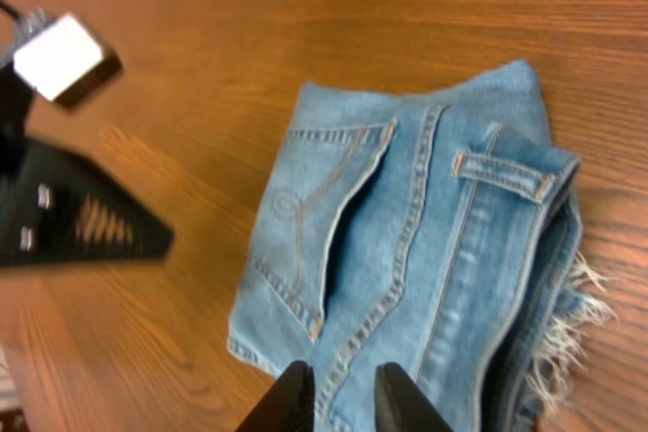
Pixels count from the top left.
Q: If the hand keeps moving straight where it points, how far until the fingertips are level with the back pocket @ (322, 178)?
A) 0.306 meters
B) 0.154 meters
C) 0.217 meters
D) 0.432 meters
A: C) 0.217 meters
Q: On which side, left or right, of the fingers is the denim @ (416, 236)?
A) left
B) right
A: B) right
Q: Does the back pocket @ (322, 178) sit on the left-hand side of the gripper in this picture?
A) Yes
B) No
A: A) Yes
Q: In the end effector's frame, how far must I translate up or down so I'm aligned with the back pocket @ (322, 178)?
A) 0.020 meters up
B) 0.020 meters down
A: B) 0.020 meters down
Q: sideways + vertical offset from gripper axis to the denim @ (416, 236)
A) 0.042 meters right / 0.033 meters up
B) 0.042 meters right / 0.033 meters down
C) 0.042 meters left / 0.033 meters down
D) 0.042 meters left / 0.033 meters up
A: B) 0.042 meters right / 0.033 meters down
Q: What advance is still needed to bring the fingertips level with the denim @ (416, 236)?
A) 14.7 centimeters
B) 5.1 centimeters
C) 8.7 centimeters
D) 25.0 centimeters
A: A) 14.7 centimeters
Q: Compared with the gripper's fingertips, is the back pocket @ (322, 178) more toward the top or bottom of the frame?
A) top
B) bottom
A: A) top
